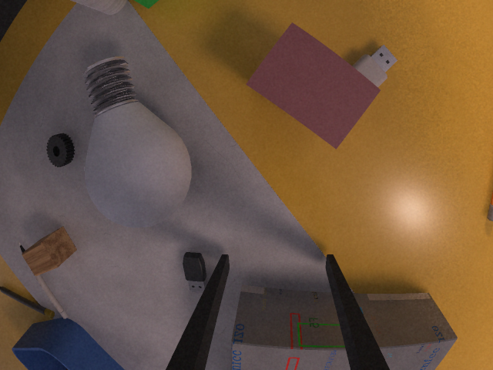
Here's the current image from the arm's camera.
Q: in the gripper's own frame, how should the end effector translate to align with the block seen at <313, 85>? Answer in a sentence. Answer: The move is 14 millimetres right and 106 millimetres up.
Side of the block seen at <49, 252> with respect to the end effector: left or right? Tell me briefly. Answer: Left!
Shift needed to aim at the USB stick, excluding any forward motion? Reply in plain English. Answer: Needs 53 millimetres right and 122 millimetres up to point at the USB stick.
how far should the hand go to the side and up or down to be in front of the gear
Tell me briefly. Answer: 146 millimetres left and 80 millimetres up, roughly.
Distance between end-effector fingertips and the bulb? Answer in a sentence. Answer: That's about 113 millimetres.
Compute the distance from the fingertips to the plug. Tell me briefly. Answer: 56 millimetres away.
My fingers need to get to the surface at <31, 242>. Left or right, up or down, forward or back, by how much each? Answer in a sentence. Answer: I'd say 236 millimetres left, 7 millimetres down and 7 millimetres forward.
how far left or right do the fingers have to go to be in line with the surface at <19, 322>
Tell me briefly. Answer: Probably 375 millimetres left.
